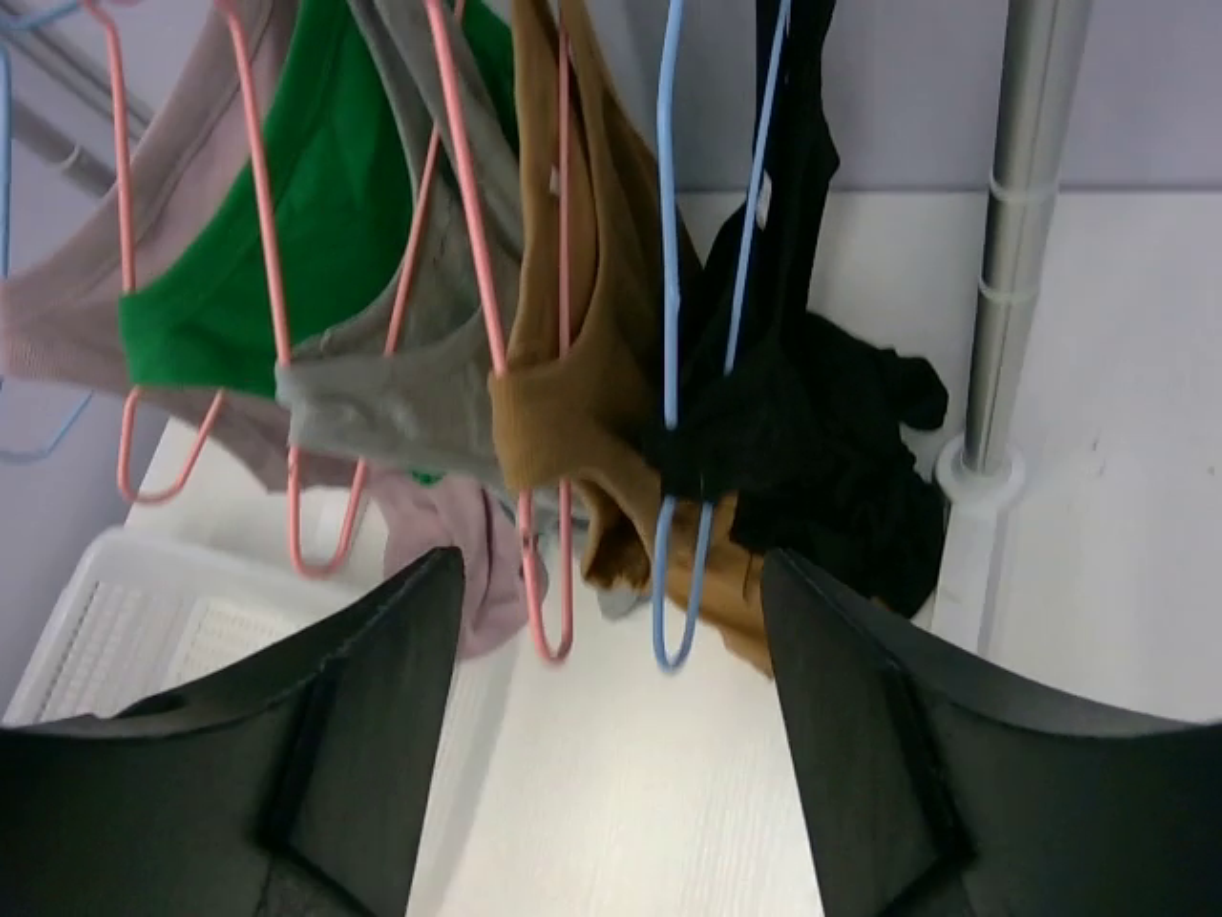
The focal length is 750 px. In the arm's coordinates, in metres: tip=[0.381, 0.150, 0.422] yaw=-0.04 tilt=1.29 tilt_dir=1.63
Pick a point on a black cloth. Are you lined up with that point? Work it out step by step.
Black cloth: pixel (833, 467)
Where the gripper would land if lowered straight down: (816, 716)
Offset right in the picture ≈ 0.033 m
Offset up in the picture ≈ 0.158 m
Picture right, in the arm's axes = (cos(yaw), sin(yaw)) = (cos(-0.04), sin(-0.04)) = (0.999, -0.040)
Picture up, in the arm's axes = (-sin(yaw), cos(yaw)) = (0.040, 0.999)
Move = offset right × picture right + offset up × picture up = 0.033 × (0.999, -0.040) + 0.158 × (0.040, 0.999) = (0.039, 0.157) m
New position = tip + move = (0.381, 0.150) + (0.039, 0.157) = (0.420, 0.307) m
Length of the move = √(0.039² + 0.157²) = 0.162 m
Lined up (within 0.02 m)? 0.162 ≥ 0.02, so no
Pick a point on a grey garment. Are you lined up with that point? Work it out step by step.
Grey garment: pixel (413, 409)
Where the gripper would land if lowered straight down: (816, 716)
Offset right in the picture ≈ -0.148 m
Offset up in the picture ≈ 0.125 m
Picture right, in the arm's axes = (cos(yaw), sin(yaw)) = (cos(-0.04), sin(-0.04)) = (0.999, -0.040)
Picture up, in the arm's axes = (-sin(yaw), cos(yaw)) = (0.040, 0.999)
Move = offset right × picture right + offset up × picture up = -0.148 × (0.999, -0.040) + 0.125 × (0.040, 0.999) = (-0.143, 0.131) m
New position = tip + move = (0.381, 0.150) + (-0.143, 0.131) = (0.238, 0.281) m
Length of the move = √((-0.143)² + 0.131²) = 0.194 m
Lined up (within 0.02 m)? 0.194 ≥ 0.02, so no
